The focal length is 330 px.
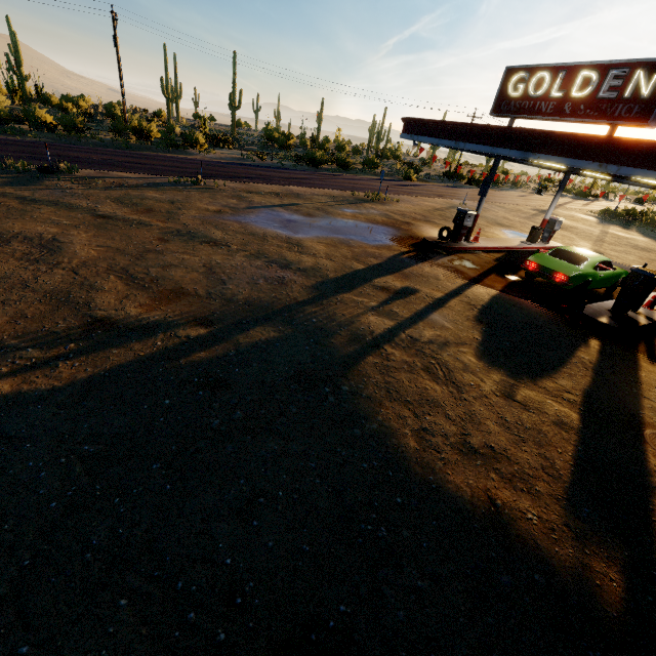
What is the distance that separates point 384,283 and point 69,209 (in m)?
11.2

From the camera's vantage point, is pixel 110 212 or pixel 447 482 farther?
pixel 110 212

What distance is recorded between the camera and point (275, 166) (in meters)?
29.4

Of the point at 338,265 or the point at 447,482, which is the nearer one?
the point at 447,482

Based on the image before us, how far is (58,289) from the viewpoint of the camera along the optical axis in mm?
7117

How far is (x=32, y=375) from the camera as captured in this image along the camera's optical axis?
5.03 m

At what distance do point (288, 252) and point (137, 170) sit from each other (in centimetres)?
1268

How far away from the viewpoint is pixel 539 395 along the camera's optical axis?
6.57 meters

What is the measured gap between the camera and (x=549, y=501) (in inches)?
175

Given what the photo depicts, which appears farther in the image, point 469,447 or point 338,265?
point 338,265

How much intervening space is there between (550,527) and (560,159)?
9.78 meters

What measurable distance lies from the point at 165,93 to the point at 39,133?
3413 cm

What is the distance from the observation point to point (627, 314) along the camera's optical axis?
10852mm

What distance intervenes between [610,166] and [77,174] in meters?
20.4

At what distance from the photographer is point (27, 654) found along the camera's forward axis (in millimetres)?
2588

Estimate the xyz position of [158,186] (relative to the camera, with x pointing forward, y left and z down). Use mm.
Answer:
(15938, 8243, -6898)

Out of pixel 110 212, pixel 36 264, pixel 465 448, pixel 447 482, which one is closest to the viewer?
pixel 447 482

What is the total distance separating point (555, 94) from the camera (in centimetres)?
1098

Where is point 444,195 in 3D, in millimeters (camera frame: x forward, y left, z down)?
(30406, -10785, -12305)

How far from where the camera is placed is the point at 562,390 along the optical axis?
6.84 meters

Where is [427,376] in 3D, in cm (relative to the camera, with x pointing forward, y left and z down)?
(655, -199, 97)

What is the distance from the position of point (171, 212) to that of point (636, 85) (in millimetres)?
15570

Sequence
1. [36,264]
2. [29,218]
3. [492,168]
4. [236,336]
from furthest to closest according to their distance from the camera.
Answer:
[492,168] → [29,218] → [36,264] → [236,336]
